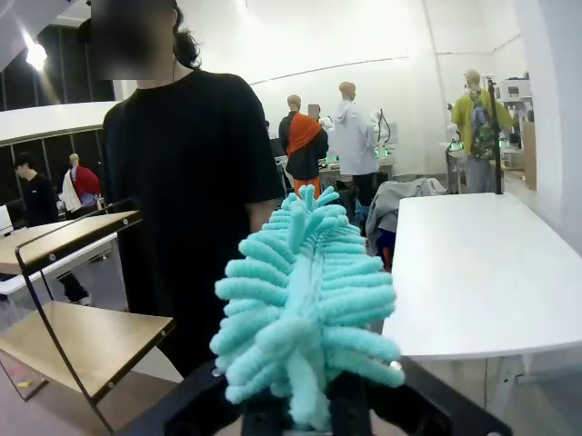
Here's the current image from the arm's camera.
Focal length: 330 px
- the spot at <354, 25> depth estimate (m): 4.39
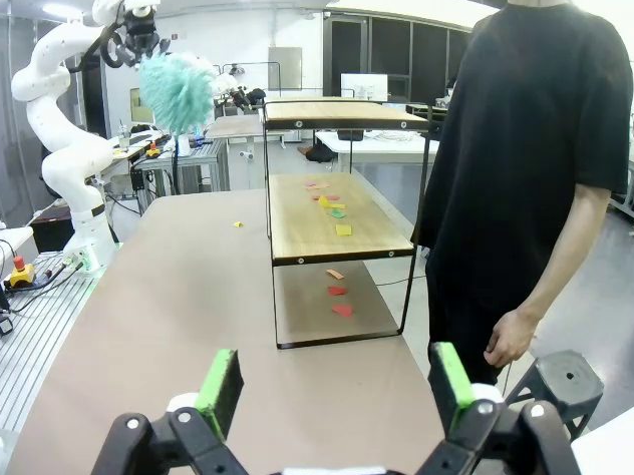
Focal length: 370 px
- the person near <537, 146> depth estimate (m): 0.47
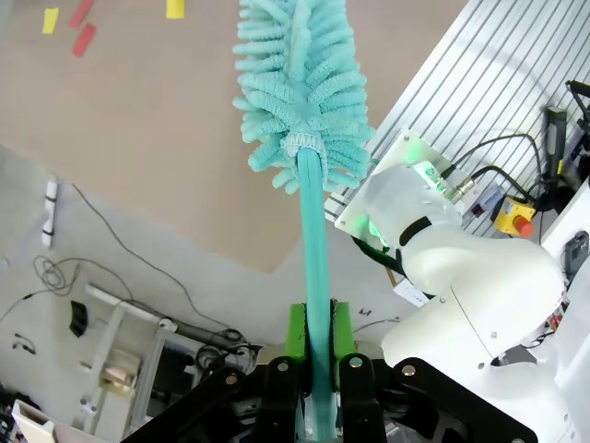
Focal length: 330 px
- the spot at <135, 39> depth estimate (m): 0.35
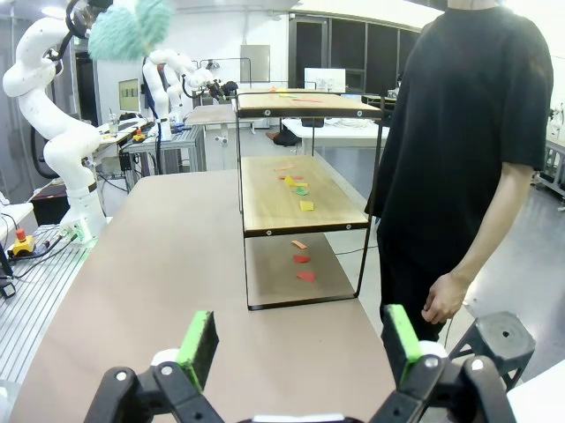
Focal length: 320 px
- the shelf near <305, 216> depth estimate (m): 0.52
